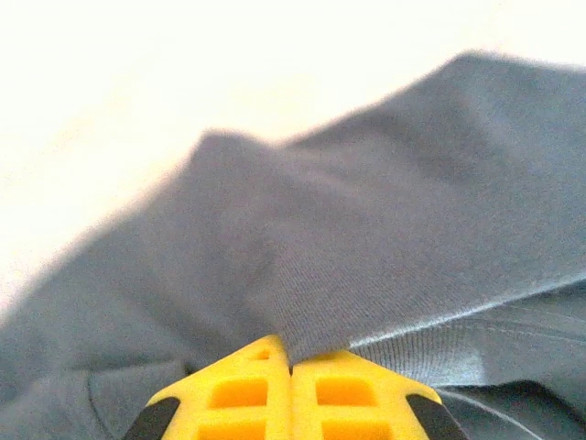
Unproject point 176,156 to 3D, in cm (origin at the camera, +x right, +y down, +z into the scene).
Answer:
(-6.5, -3.8, 21.0)

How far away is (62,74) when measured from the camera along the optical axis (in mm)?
191

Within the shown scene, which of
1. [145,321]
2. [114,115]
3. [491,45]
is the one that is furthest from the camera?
[491,45]

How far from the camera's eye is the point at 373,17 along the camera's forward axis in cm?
25.6

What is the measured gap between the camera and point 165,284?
0.184m

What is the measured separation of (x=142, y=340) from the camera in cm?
17.5

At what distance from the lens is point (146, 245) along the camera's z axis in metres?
0.193

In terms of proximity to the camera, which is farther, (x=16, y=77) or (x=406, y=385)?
(x=16, y=77)

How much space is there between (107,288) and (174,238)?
4.2 cm

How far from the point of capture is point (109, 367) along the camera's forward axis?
172 mm

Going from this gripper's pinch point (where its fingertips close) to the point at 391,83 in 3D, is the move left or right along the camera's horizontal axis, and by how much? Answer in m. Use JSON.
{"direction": "right", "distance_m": 0.074}

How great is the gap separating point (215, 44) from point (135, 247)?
0.428ft

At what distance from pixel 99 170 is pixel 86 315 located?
0.077 metres

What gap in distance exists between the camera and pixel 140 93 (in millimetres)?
204

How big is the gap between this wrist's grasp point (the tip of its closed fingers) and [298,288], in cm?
1.8

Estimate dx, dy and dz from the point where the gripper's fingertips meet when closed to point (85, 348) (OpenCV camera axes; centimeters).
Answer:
(-10.0, 2.7, 8.1)

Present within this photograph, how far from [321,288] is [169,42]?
0.185 meters

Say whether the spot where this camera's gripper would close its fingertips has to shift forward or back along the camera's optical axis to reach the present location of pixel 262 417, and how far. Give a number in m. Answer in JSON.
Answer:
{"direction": "back", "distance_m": 0.035}

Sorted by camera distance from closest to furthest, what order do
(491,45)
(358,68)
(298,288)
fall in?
(298,288)
(358,68)
(491,45)

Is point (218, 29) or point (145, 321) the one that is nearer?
point (145, 321)

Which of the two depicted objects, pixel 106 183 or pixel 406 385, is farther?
pixel 106 183

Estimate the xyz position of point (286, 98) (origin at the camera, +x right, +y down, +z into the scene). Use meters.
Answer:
(-0.001, -0.079, 0.233)

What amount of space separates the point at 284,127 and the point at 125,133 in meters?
0.095

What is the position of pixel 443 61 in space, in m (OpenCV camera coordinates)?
(0.121, -0.123, 0.276)

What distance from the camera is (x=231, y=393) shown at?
0.071 metres

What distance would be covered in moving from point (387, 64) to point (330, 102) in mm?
57

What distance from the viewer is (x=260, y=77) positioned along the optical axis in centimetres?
22.7
